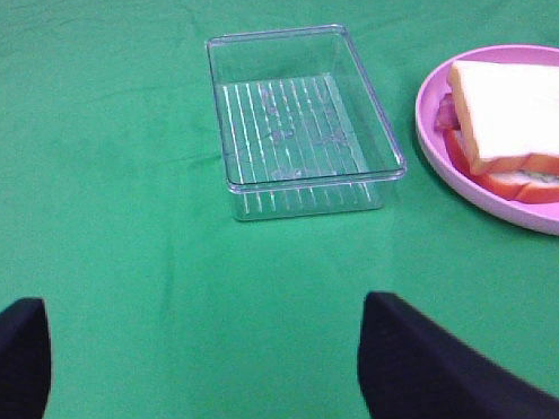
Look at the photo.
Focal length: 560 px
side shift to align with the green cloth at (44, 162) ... 0.134 metres to the left.
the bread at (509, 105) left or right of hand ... Right.
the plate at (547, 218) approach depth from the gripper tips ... 0.261 metres.
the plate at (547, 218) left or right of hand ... Right.
